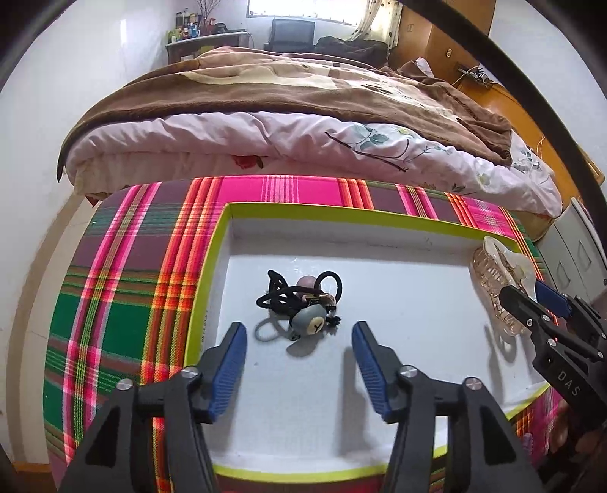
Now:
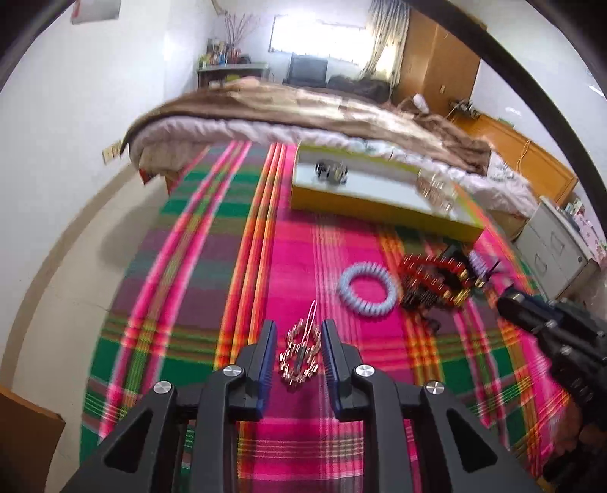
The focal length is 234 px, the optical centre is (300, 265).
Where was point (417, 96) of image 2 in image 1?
[420, 59]
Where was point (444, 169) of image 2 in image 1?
[471, 163]
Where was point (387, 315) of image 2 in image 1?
out of view
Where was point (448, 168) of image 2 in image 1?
[475, 159]
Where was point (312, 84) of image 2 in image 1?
[296, 49]
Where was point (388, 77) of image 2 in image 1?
[385, 37]
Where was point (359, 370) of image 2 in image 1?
on the gripper
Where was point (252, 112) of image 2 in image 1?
[207, 93]
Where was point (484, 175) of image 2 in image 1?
[509, 163]
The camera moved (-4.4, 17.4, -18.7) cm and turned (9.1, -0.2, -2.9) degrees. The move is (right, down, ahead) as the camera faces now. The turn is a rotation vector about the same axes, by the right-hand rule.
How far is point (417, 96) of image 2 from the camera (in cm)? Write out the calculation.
Same point in image 1: (420, 59)
Lens distortion: too large to triangulate
Depth by eye ≈ 152.9 cm
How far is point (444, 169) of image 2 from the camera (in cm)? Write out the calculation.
Same point in image 1: (471, 163)
Lens distortion: too large to triangulate
Depth by eye ≈ 68.8 cm
